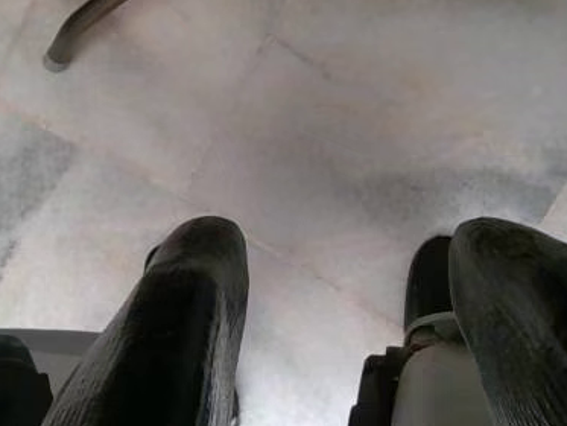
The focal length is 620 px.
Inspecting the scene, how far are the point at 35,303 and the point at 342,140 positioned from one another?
0.396 meters

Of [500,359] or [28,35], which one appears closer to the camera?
[500,359]

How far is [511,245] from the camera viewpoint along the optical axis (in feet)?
0.276

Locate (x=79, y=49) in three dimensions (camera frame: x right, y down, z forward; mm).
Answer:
(-233, -186, 689)

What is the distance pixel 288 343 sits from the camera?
63.8 centimetres

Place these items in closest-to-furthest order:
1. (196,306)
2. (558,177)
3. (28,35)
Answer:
1. (196,306)
2. (558,177)
3. (28,35)

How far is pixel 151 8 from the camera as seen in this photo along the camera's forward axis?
2.191 ft

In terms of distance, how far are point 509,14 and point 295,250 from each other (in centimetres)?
31.1

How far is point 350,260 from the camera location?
0.625m

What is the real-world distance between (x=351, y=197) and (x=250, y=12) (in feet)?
0.730

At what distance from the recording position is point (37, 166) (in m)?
0.701

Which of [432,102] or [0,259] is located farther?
[0,259]

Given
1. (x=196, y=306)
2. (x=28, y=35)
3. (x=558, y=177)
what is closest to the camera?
(x=196, y=306)

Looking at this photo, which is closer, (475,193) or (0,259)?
(475,193)

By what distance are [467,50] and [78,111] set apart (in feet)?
1.392

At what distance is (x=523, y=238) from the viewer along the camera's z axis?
8.6 centimetres

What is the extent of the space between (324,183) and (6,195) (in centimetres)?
37.6

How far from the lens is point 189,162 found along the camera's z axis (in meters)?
0.659

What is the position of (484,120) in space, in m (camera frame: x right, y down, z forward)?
(0.194, -0.089, 0.598)

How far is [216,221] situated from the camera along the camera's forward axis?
0.102 meters

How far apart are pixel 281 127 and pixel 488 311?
22.23 inches

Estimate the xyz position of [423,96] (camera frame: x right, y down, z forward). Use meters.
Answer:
(0.138, -0.115, 0.609)

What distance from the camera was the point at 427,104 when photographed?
0.608 meters
